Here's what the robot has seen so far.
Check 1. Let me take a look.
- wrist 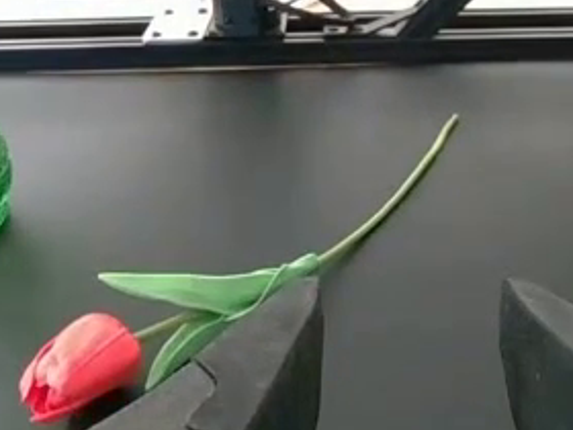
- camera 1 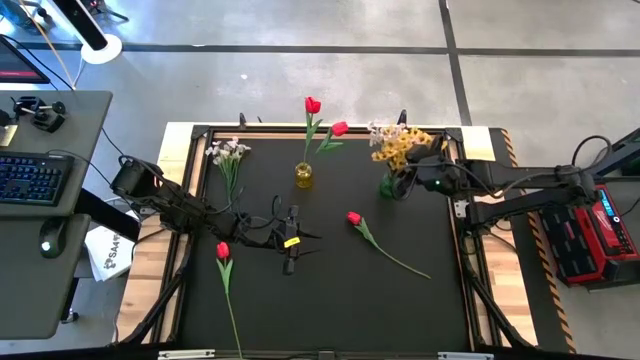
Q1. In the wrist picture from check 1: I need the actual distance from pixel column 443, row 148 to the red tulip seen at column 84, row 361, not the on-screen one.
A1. I get 25.6 centimetres.

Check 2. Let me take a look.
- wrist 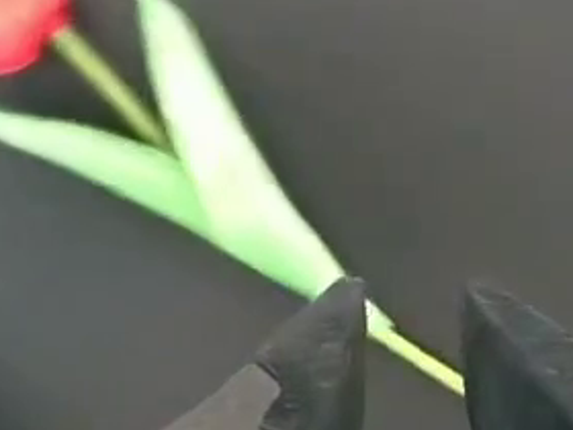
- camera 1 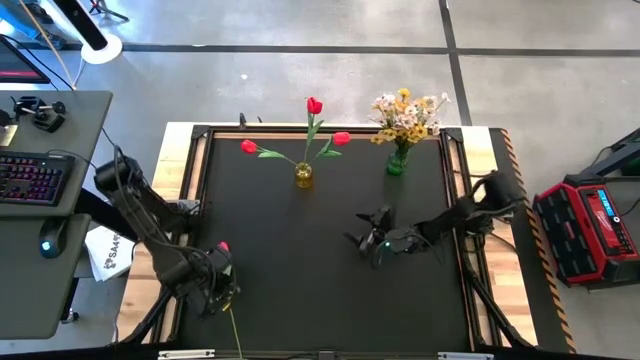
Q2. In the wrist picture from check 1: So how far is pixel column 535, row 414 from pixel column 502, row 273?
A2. Roughly 24.8 centimetres in a straight line.

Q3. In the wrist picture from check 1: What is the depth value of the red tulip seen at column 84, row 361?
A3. About 26.5 centimetres from the camera.

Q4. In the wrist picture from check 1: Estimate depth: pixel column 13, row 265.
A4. 35.9 centimetres or so.

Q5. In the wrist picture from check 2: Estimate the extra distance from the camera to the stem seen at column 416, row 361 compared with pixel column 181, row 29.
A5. It's 3.2 centimetres farther away.

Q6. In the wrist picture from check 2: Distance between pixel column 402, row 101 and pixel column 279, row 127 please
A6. My estimate is 3.4 centimetres.

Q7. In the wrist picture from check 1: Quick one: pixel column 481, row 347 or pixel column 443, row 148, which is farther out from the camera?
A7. The more distant is pixel column 443, row 148.

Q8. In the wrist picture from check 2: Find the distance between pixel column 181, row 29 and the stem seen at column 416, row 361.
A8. About 11.6 centimetres, straight-line.

